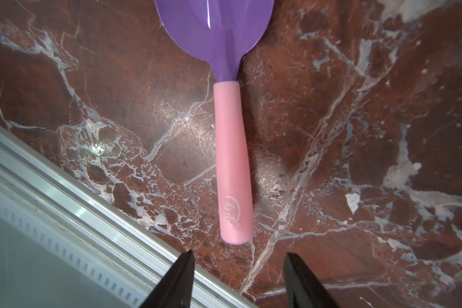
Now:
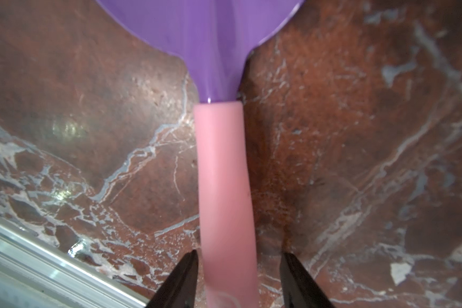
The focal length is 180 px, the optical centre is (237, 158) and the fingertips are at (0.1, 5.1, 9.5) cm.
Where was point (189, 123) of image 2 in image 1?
[210, 100]
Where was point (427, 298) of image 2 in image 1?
[377, 224]
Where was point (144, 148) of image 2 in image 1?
[182, 118]
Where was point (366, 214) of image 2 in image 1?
[321, 155]
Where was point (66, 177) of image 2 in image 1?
[129, 144]
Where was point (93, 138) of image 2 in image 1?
[151, 114]
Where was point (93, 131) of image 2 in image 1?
[152, 110]
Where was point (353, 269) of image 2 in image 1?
[321, 202]
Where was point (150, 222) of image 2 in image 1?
[181, 174]
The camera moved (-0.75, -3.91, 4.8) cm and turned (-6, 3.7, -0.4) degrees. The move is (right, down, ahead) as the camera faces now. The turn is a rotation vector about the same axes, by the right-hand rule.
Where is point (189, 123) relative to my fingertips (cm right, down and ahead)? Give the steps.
Same point in image 1: (210, 100)
Lens distortion: small, but non-square pixels can throw off triangulation
Estimated depth ≈ 7.7 cm
Right of the camera = (x - centre x) * depth / focal length = (189 - 237) * 7.7 / 180 = -2.1 cm
Down from the camera = (y - centre y) * depth / focal length = (123 - 158) * 7.7 / 180 = -1.5 cm
From the fingertips = (right, down, depth) - fingertips = (-2.1, -1.5, 7.7) - (0.1, 5.1, 9.5) = (-2.2, -6.6, -1.8) cm
If I closed now, would that point be between the fingertips? no
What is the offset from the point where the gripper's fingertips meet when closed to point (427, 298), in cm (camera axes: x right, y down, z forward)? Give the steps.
Same point in image 1: (377, 224)
Lens distortion: small
With the camera's turn undone = (377, 224) rotated by (6, -3.7, 0.4) degrees = (355, 202)
Disparity in y = 202 - 298 = -96 px
Pixels from centre = 202 - 158 = 44 px
Depth = (focal length * move down - pixels from centre * move ahead) / disparity = (180 * (-3.91) - 44 * 4.8) / (-96) = (-703.8 - 211.2) / (-96) = -915 / (-96) = 9.5 cm
Right of the camera ≈ 10.1 cm
Down from the camera ≈ 7.0 cm
From the fingertips = (right, down, depth) - fingertips = (10.1, 7.0, 9.5) - (0.1, 5.1, 9.5) = (10.0, 1.9, 0.0) cm
If I closed now, would that point be between the fingertips? no
